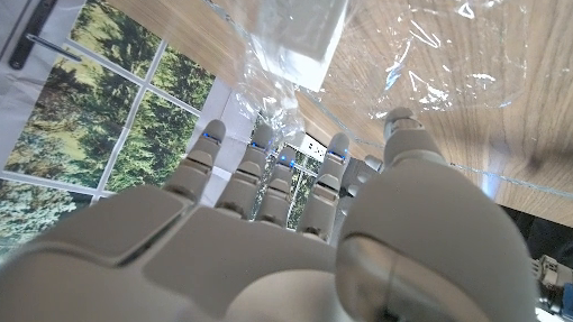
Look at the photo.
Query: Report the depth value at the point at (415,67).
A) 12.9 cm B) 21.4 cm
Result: B
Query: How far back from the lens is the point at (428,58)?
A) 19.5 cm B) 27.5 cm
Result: A
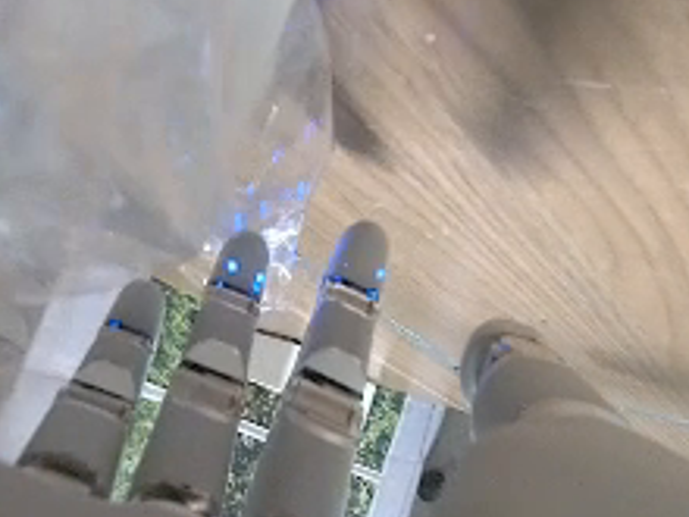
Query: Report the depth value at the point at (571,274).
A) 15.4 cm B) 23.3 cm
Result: B
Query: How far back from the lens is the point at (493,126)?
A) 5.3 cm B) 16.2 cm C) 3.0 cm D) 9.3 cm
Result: B
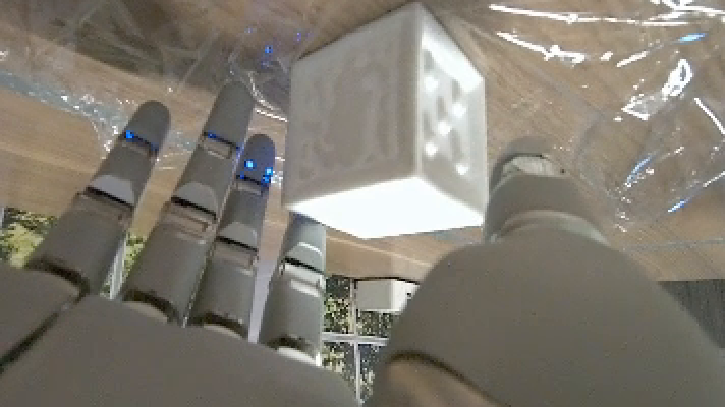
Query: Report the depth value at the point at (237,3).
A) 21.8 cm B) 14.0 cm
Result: B
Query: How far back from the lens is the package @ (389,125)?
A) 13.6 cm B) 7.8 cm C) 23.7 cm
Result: A
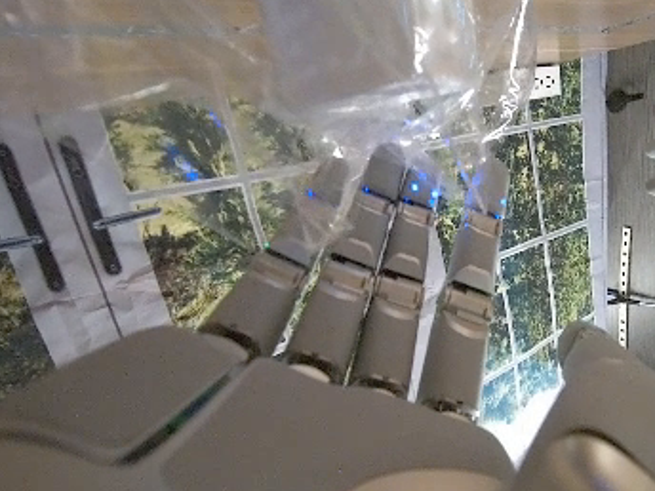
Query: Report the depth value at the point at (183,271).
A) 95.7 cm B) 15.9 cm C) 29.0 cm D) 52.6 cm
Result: D
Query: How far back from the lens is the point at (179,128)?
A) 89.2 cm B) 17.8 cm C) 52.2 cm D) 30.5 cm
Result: C
